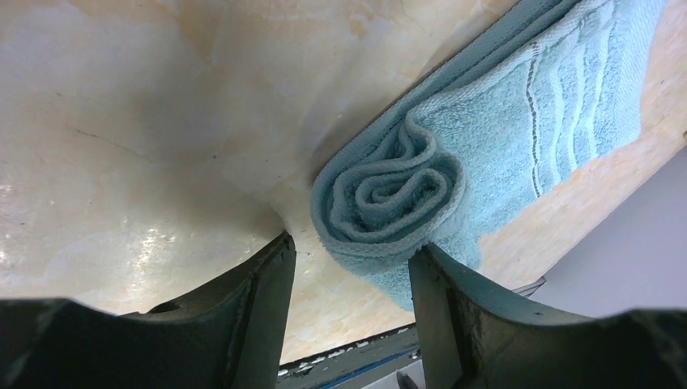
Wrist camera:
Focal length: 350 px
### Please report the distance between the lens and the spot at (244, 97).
I'd estimate 3.8in.

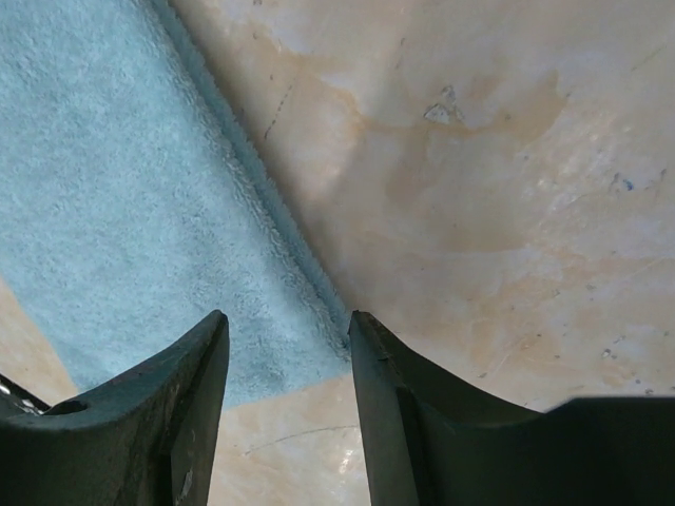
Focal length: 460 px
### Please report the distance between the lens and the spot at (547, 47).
I'd estimate 5.1in.

